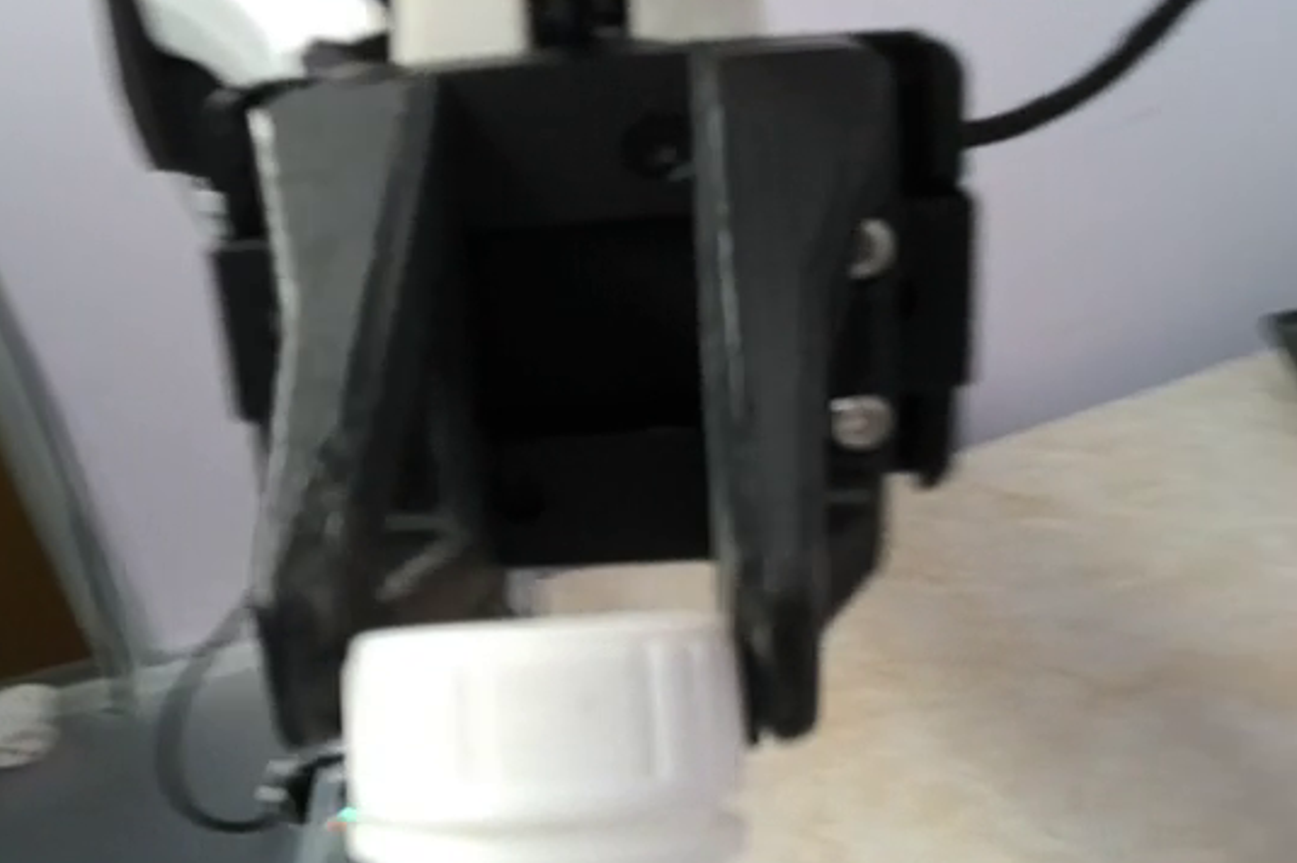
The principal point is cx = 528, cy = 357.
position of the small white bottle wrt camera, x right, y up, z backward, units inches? (0.0, -1.0, -3.0)
